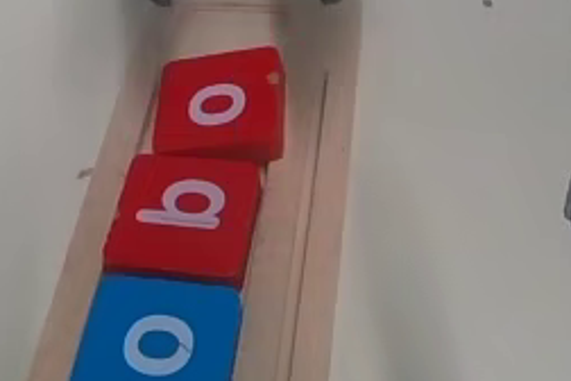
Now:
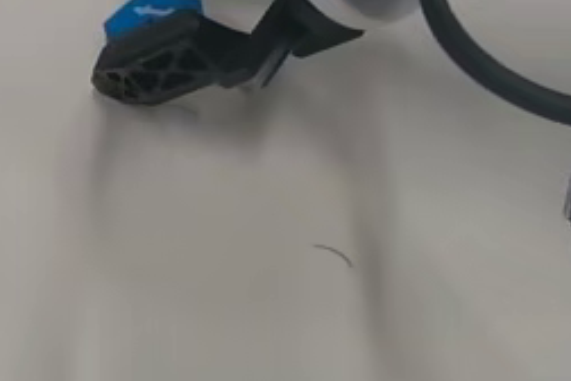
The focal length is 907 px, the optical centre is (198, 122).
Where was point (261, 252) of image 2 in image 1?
out of view
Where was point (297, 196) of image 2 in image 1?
out of view
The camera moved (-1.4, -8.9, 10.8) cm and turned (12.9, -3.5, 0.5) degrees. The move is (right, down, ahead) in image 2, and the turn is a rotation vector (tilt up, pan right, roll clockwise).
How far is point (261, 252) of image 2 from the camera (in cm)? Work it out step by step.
In image 1: out of view, so can't triangulate
Depth ≈ 28.7 cm
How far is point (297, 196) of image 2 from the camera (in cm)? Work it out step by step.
In image 1: out of view, so can't triangulate
Depth ≈ 30.8 cm
